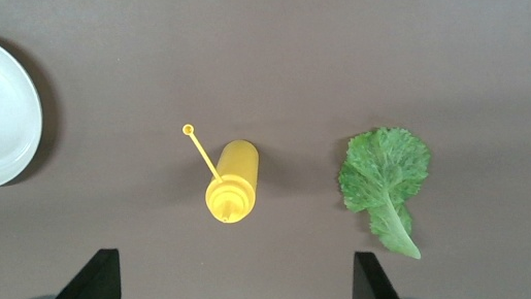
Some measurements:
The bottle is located 21.1 cm from the end effector's fingertips.
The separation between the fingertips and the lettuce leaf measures 36.9 cm.
